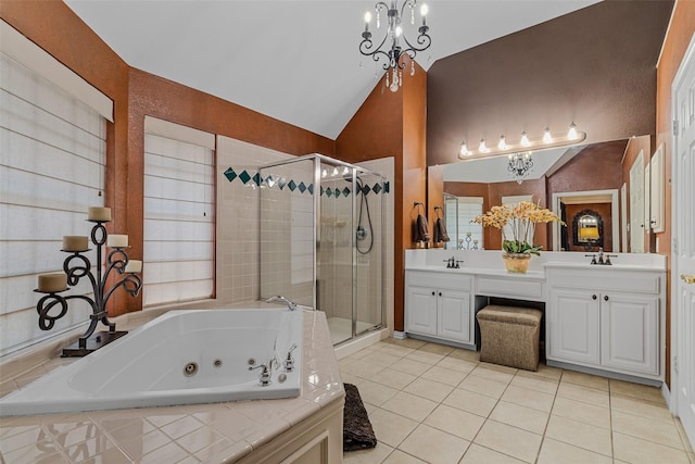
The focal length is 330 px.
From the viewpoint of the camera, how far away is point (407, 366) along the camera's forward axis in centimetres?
287

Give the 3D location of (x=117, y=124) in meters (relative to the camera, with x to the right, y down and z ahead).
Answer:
(-1.59, -0.74, 2.30)

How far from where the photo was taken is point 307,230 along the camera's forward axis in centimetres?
313

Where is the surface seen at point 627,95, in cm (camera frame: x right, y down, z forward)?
(241, -118, 288)

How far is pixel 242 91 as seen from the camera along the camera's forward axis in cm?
307

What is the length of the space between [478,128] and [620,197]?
4.79 feet

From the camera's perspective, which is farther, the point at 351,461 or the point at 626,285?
the point at 626,285

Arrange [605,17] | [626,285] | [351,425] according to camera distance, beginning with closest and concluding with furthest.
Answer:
1. [351,425]
2. [626,285]
3. [605,17]

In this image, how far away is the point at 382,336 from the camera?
362 centimetres

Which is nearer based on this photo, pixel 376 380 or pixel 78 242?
pixel 78 242

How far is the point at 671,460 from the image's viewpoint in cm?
167

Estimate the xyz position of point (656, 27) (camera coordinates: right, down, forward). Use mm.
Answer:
(2536, -1676, 2738)

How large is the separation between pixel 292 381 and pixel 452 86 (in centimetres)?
371

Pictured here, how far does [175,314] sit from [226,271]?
944mm

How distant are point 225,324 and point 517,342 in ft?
7.67

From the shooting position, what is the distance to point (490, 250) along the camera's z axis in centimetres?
352

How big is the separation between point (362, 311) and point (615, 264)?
2.35 meters

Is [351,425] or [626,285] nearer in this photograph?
[351,425]

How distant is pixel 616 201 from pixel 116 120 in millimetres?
4032

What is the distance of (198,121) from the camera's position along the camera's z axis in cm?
286

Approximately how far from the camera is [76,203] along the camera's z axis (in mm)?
1961

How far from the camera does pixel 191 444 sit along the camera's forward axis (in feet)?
2.86

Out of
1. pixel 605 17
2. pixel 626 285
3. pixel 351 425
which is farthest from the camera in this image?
pixel 605 17
